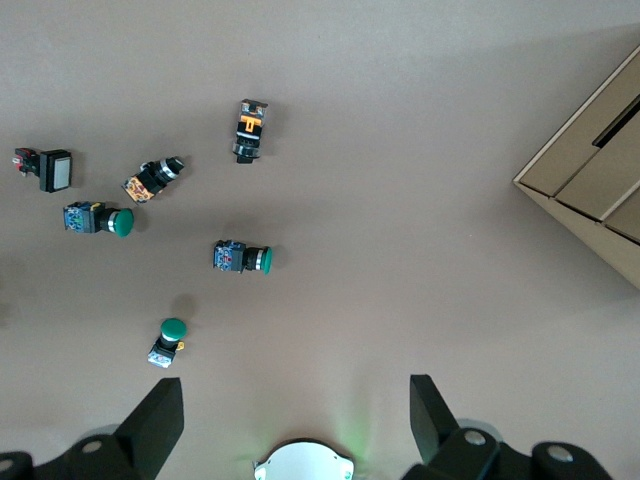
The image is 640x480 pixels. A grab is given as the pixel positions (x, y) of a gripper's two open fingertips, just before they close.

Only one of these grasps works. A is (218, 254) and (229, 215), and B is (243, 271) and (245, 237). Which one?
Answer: B

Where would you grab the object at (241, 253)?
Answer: [[212, 252], [275, 255]]

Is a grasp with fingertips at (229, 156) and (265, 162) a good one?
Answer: Yes

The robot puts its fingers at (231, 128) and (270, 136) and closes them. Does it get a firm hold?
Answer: Yes

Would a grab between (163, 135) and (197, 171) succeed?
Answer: No

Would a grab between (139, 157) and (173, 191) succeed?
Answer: Yes

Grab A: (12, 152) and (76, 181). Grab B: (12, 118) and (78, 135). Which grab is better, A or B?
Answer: A

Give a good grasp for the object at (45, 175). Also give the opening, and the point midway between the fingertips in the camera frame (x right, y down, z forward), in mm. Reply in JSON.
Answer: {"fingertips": [[33, 137], [65, 198]], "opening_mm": 82, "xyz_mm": [-356, -95, 500]}

